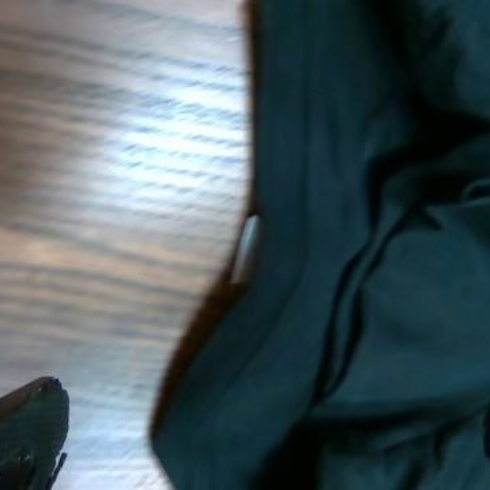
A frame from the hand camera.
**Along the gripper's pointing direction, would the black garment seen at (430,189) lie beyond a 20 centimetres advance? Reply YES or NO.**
NO

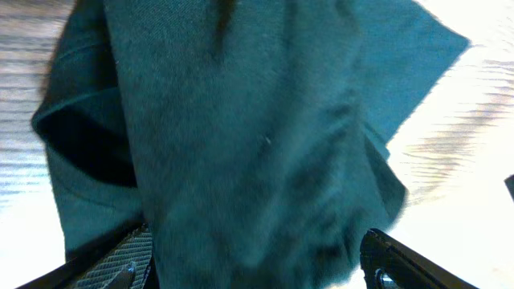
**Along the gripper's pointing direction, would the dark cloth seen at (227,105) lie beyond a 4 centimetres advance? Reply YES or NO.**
NO

